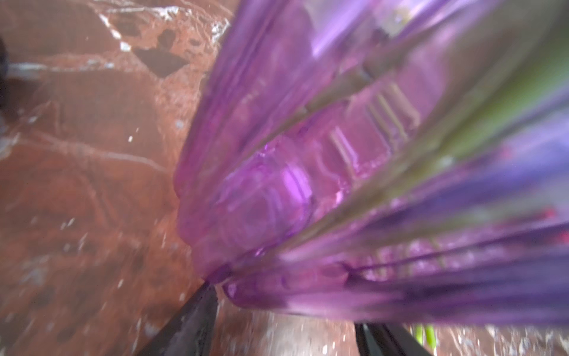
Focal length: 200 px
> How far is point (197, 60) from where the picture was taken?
Point (197, 60) sits about 15.0 cm away.
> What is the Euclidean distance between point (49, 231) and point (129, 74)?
They're about 9.1 cm apart.
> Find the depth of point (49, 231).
The depth is 8.8 cm.
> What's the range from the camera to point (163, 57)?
Approximately 13.9 cm.
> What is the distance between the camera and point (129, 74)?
That's 12.5 cm.
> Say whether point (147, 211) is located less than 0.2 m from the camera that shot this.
Yes
